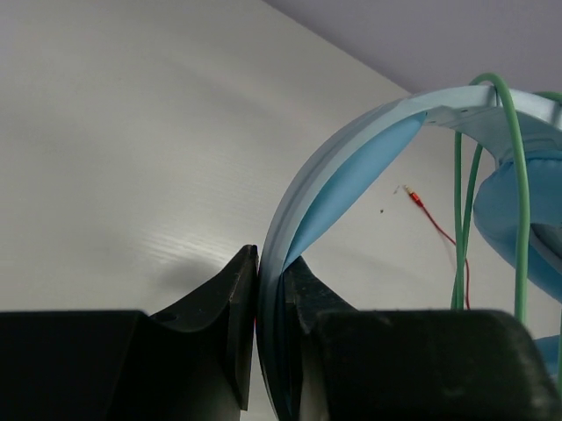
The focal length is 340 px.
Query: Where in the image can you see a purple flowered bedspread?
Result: Purple flowered bedspread not visible
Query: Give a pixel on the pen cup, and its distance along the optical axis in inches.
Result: Pen cup not found
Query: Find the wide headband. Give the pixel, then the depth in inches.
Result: x=351, y=167, 4.6 inches
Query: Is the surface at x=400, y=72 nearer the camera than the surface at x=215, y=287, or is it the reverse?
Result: The surface at x=215, y=287
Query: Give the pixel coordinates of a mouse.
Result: Not in this picture
